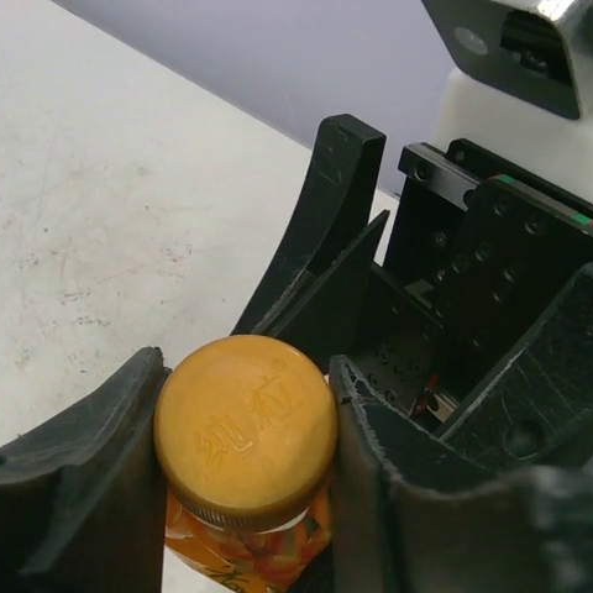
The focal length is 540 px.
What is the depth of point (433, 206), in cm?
18.0
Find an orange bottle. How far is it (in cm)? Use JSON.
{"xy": [243, 408], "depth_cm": 10.9}
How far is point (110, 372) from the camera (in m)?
0.468
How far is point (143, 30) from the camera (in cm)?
76.1
